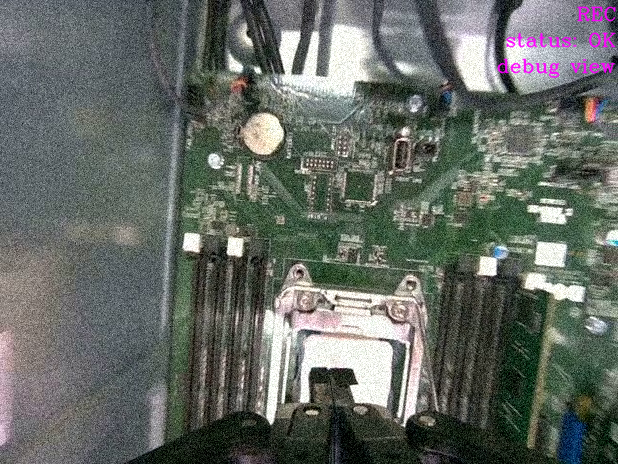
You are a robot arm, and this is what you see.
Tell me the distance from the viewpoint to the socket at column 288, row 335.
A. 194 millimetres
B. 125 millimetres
A. 194 millimetres
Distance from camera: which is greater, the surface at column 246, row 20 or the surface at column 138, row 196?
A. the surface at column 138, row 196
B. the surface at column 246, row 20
B. the surface at column 246, row 20
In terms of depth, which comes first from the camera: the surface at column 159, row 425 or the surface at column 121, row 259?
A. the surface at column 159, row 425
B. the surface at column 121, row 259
B. the surface at column 121, row 259
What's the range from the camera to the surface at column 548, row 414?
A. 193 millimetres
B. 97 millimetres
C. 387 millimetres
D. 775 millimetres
A. 193 millimetres
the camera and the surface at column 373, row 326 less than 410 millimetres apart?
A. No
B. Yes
B. Yes
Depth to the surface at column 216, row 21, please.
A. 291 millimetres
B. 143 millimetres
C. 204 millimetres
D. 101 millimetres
C. 204 millimetres
